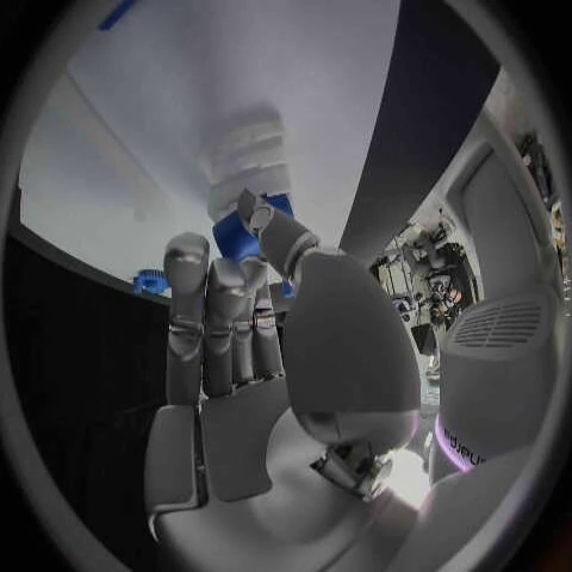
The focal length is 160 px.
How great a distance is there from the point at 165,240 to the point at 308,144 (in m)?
0.171

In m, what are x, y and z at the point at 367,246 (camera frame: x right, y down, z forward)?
(0.145, -0.053, 0.242)

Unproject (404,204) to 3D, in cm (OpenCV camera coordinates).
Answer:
(15.4, -8.1, 15.4)

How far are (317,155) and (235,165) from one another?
61 mm

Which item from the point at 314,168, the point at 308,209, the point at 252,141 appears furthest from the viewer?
the point at 308,209

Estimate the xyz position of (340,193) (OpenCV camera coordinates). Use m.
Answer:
(0.057, -0.072, 0.140)

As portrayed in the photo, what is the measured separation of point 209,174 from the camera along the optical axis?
9.6 cm

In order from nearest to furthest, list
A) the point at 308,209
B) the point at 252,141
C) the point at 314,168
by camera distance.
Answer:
the point at 252,141
the point at 314,168
the point at 308,209

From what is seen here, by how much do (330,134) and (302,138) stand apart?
0.80 inches

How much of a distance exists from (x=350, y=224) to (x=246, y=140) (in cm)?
15.2

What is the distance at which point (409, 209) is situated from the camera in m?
0.162

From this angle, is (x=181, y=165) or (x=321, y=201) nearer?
(x=181, y=165)

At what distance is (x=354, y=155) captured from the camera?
0.339 feet

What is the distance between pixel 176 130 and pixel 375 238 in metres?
0.266

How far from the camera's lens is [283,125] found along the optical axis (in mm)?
84

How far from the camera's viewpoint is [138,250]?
157 mm

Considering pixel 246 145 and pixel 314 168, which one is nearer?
pixel 246 145

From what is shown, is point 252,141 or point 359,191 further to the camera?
point 359,191

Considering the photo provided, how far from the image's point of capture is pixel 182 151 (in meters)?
0.082

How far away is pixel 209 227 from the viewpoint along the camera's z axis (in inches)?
6.08

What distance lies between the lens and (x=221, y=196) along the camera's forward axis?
11.9 cm

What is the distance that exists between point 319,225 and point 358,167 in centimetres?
7.6

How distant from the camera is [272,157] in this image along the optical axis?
92 millimetres
